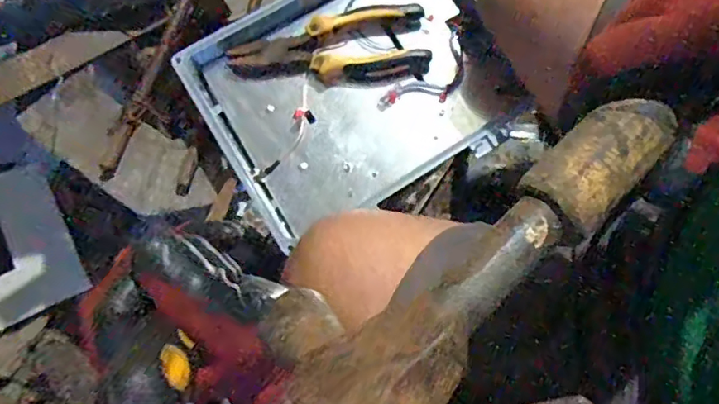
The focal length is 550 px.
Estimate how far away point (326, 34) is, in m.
0.511
